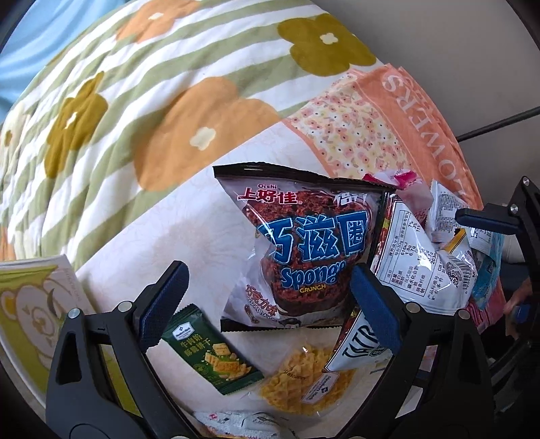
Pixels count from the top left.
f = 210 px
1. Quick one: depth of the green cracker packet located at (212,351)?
5in.
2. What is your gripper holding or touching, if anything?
It doesn't seem to be firmly holding anything, though its right finger overlaps a white and clear snack wrapper.
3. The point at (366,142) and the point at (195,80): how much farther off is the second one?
7in.
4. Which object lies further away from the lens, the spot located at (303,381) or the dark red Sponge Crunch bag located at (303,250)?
The spot located at (303,381).
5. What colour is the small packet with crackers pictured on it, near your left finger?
Dark green
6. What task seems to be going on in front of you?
Packaged snacks are being picked up or sorted from a pile.
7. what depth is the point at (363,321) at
4in.
